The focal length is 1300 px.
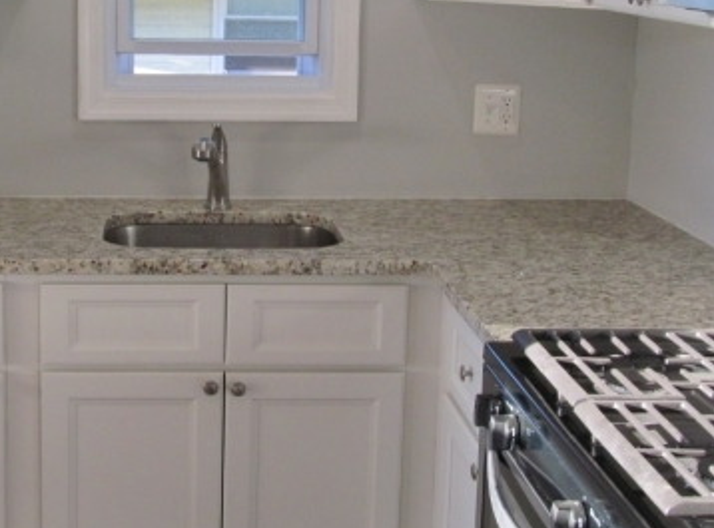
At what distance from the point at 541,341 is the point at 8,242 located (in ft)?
3.85

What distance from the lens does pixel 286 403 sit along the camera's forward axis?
8.83 feet

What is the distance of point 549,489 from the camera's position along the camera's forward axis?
5.90ft

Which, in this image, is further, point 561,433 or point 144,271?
point 144,271

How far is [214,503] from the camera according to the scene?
8.94 ft

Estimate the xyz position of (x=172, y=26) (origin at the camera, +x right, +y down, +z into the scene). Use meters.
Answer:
(-0.45, -0.58, 3.13)

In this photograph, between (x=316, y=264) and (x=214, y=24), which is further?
(x=214, y=24)

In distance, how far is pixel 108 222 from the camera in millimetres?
2909

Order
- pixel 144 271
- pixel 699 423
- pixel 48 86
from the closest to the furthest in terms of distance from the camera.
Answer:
pixel 699 423 → pixel 144 271 → pixel 48 86

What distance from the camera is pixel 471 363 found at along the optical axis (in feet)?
7.91

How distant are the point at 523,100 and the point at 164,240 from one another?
0.94m

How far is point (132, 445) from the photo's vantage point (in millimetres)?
2676

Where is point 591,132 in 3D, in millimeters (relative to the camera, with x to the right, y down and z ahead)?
(573, -326, 3246)

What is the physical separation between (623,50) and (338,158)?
0.74 m

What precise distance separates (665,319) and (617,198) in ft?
3.56

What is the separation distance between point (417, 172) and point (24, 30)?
1.01 meters

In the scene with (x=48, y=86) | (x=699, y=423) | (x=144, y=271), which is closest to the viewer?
(x=699, y=423)

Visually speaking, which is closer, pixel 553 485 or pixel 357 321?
pixel 553 485

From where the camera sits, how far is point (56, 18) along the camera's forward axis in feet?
9.82

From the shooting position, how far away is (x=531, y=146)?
324 centimetres

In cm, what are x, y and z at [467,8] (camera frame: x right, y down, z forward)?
(27, -61, 313)

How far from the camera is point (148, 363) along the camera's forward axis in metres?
2.64

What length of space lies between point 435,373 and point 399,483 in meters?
0.25
